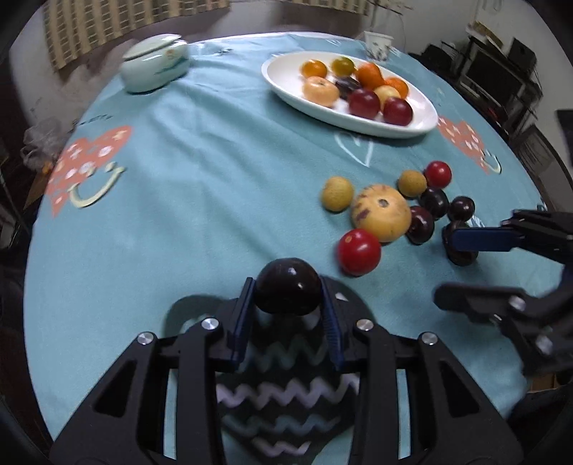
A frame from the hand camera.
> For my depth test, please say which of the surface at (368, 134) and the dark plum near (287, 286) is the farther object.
The surface at (368, 134).
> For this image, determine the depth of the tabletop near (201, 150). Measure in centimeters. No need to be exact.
About 19 cm.
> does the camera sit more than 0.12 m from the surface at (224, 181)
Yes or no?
Yes.
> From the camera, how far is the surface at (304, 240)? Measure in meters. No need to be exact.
About 0.15 m.
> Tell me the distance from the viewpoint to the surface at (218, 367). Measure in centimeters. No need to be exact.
About 6 cm.
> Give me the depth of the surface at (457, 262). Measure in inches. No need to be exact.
About 6 in.
